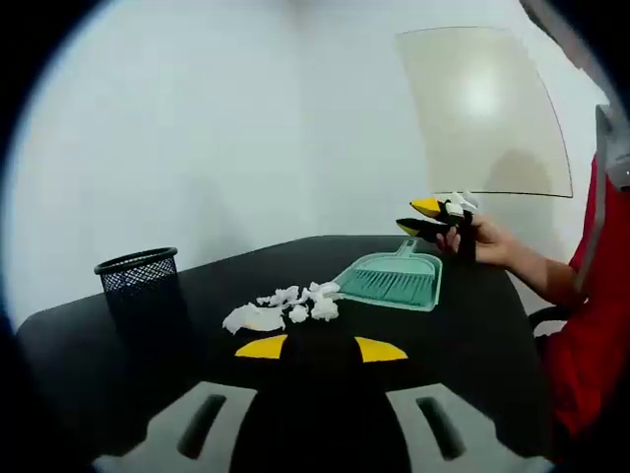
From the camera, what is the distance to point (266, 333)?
7.28 inches

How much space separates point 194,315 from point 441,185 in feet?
2.489

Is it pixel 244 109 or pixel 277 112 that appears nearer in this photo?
pixel 244 109

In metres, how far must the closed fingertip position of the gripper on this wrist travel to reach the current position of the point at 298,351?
0.049

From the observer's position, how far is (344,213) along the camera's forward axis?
34.65 inches

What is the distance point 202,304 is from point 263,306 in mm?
102

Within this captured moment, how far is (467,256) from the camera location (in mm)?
314

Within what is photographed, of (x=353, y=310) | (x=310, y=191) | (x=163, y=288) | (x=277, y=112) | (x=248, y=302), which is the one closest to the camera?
(x=353, y=310)

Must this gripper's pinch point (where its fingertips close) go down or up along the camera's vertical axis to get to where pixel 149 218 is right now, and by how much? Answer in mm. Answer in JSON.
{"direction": "up", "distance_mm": 113}

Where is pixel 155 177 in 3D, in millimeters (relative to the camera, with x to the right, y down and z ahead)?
(-448, -173, 406)

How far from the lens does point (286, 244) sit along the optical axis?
72.8cm

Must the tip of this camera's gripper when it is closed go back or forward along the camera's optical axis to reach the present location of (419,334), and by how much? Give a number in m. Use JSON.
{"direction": "forward", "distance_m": 0.032}

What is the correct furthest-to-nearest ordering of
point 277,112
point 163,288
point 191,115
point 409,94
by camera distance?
point 277,112
point 409,94
point 191,115
point 163,288

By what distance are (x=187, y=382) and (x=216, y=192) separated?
57.8 cm

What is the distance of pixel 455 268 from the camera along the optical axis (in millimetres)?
300

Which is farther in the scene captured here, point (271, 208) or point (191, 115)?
point (271, 208)

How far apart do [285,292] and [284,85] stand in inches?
36.67

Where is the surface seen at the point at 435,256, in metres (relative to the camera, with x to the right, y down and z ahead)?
(0.226, 0.029, 0.372)

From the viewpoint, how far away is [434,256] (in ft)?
1.209

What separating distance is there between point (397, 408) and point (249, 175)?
733 millimetres

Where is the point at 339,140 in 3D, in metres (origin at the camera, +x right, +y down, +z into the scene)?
(0.073, -0.436, 0.819)

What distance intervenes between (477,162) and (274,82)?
34.15 inches

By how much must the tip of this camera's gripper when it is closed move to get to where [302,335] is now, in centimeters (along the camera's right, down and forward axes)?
(-1.5, 3.6, 5.5)

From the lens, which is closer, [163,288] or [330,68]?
[163,288]

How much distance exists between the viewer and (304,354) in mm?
143

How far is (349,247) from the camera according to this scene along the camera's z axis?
1.876 feet

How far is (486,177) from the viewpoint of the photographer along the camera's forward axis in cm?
50.7
